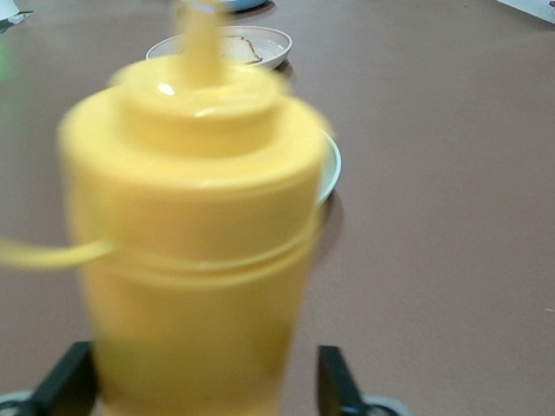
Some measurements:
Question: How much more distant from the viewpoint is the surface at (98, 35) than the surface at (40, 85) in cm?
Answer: About 18.6cm.

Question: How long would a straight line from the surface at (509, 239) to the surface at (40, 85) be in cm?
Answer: About 59.9cm.

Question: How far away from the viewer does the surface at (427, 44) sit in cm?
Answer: About 64.4cm.

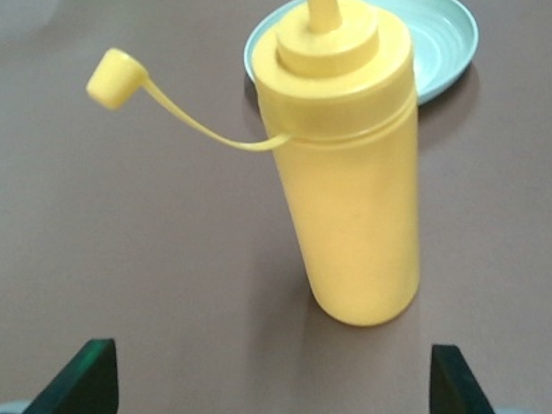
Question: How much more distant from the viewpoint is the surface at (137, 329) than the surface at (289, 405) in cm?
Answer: About 5.0cm.

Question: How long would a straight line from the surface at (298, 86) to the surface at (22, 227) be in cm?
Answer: About 30.5cm.

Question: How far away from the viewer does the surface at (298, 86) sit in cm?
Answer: About 18.4cm.

